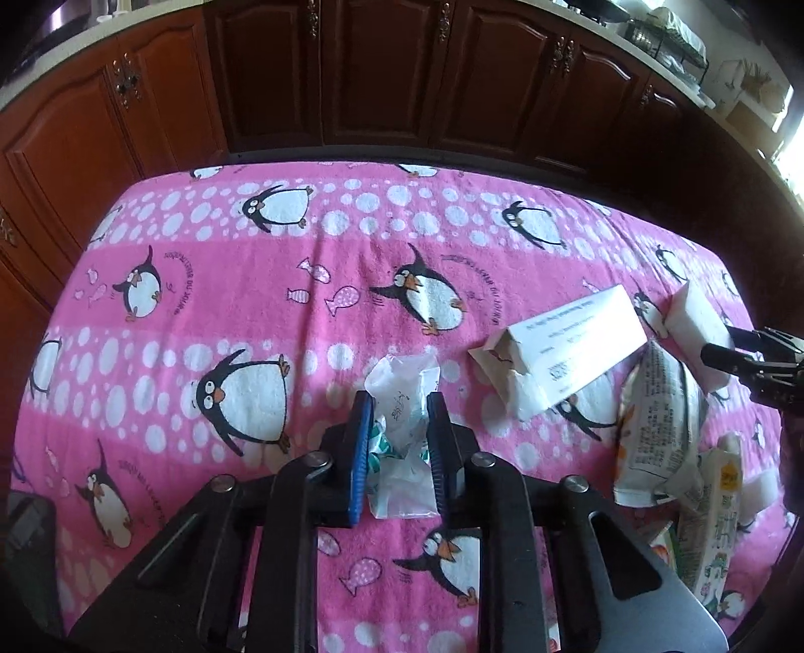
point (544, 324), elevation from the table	0.020m
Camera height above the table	0.142m
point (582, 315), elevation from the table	0.020m
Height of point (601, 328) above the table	0.019m
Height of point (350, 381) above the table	0.000m
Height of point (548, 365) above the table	0.019m
